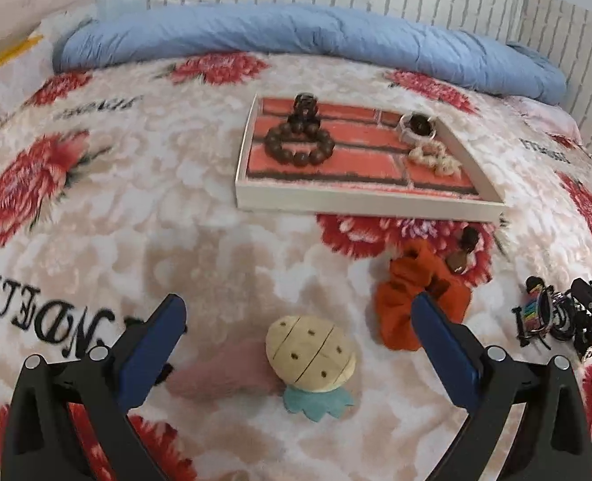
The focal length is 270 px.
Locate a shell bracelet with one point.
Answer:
(433, 159)

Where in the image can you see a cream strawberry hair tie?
(310, 354)

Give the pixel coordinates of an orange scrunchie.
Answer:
[412, 292]

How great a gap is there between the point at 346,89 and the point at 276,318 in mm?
490

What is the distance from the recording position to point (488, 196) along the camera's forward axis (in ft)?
1.01

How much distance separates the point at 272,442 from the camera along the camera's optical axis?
146mm

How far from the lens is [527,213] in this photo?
31.7cm

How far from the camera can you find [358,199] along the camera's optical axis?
258 millimetres

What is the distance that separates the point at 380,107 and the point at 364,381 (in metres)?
0.41

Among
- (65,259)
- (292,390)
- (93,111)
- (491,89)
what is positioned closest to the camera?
(292,390)

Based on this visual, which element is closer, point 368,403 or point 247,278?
point 368,403

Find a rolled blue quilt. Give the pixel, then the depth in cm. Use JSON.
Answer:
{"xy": [297, 39], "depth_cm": 62.1}

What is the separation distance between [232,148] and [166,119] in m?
0.15

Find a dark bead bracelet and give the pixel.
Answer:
(299, 144)

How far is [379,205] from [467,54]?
0.84 metres

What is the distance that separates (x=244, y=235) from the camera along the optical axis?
0.829 feet

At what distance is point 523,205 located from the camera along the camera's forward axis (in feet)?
1.07

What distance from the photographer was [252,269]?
23.2cm

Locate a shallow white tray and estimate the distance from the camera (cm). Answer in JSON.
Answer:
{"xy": [363, 205], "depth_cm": 26.7}

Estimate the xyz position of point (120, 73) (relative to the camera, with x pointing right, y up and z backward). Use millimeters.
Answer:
(-508, 465, -556)

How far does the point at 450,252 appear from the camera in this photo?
26.6 centimetres

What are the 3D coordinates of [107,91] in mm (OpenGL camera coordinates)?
(-456, 347, -470)

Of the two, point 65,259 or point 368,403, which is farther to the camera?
point 65,259
